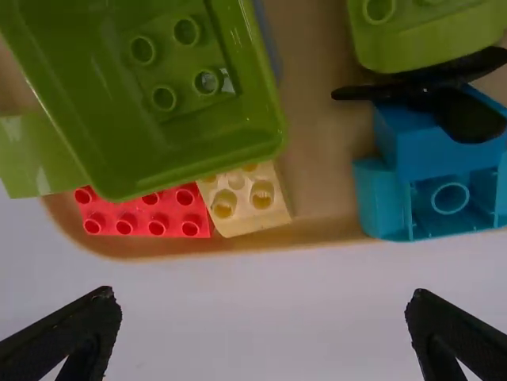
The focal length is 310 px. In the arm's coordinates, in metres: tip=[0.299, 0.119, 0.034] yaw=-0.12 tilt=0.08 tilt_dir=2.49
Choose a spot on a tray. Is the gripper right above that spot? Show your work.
Tray: pixel (316, 232)
Going straight down, the gripper lands at: (268, 230)
Error right in the image ≈ 0.023 m
Error up in the image ≈ -0.007 m
Image right, in the arm's axes = (cos(yaw), sin(yaw)) = (cos(-0.12), sin(-0.12)) = (0.993, -0.120)
Image up, in the arm's axes = (-sin(yaw), cos(yaw)) = (0.120, 0.993)
Move = error right × image right + error up × image up = 0.023 × (0.993, -0.120) + (-0.007) × (0.120, 0.993) = (0.022, -0.010) m
Target = tip + move = (0.299, 0.119) + (0.022, -0.010) = (0.321, 0.109) m
Length of the move = √(0.022² + (-0.010)²) = 0.024 m
Lined up (within 0.02 m)? 0.024 ≥ 0.02, so no
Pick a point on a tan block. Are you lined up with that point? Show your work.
Tan block: pixel (246, 198)
Going straight down, the gripper lands at: (268, 230)
Error right in the image ≈ -0.009 m
Error up in the image ≈ 0.016 m
Image right, in the arm's axes = (cos(yaw), sin(yaw)) = (cos(-0.12), sin(-0.12)) = (0.993, -0.120)
Image up, in the arm's axes = (-sin(yaw), cos(yaw)) = (0.120, 0.993)
Move = error right × image right + error up × image up = -0.009 × (0.993, -0.120) + 0.016 × (0.120, 0.993) = (-0.007, 0.017) m
Target = tip + move = (0.299, 0.119) + (-0.007, 0.017) = (0.292, 0.136) m
Length of the move = √((-0.007)² + 0.017²) = 0.018 m
Lined up (within 0.02 m)? 0.018 < 0.02, so yes
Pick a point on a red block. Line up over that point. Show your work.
Red block: pixel (143, 217)
Going straight down, the gripper lands at: (268, 230)
Error right in the image ≈ -0.060 m
Error up in the image ≈ 0.001 m
Image right, in the arm's axes = (cos(yaw), sin(yaw)) = (cos(-0.12), sin(-0.12)) = (0.993, -0.120)
Image up, in the arm's axes = (-sin(yaw), cos(yaw)) = (0.120, 0.993)
Move = error right × image right + error up × image up = -0.060 × (0.993, -0.120) + 0.001 × (0.120, 0.993) = (-0.059, 0.008) m
Target = tip + move = (0.299, 0.119) + (-0.059, 0.008) = (0.240, 0.127) m
Length of the move = √((-0.059)² + 0.008²) = 0.060 m
Lined up to begin with (within 0.02 m)? 0.060 ≥ 0.02, so no
